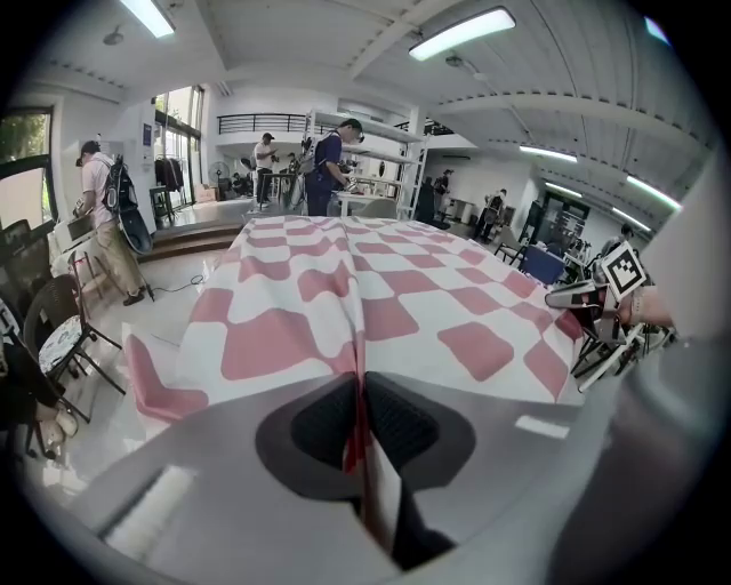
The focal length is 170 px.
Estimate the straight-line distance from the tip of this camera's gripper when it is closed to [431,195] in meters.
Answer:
3.655

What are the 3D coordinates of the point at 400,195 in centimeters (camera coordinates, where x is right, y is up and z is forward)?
(85.7, 192.5, 329.9)

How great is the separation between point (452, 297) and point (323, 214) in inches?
79.15

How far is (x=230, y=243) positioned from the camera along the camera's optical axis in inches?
84.17

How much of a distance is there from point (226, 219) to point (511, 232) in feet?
16.316

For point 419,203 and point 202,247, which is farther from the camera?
point 419,203

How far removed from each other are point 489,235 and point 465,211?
114.5 cm

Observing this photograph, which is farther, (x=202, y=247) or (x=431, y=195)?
(x=431, y=195)

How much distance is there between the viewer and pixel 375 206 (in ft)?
4.809

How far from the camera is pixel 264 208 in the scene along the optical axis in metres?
3.162

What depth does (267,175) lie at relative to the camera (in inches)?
112.03

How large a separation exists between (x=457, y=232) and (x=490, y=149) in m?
2.693

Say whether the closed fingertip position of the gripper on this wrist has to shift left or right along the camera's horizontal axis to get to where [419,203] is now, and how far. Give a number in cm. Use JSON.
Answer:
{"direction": "right", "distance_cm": 114.6}

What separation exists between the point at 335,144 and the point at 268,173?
98.46 inches

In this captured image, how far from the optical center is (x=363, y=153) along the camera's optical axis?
248.5 cm

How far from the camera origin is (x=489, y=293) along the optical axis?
21.7 cm

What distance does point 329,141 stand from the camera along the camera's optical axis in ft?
4.773

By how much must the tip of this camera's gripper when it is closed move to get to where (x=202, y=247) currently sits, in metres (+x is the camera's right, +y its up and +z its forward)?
(-2.307, 0.651, 1.870)

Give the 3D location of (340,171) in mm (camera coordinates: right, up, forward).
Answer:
(-200, 1269, 1670)

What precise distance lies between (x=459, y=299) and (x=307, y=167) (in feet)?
6.558

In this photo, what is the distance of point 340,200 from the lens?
6.092 ft

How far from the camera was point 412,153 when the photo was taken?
2780 mm

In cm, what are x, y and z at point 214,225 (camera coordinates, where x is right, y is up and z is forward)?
(-260.1, 112.0, 245.1)
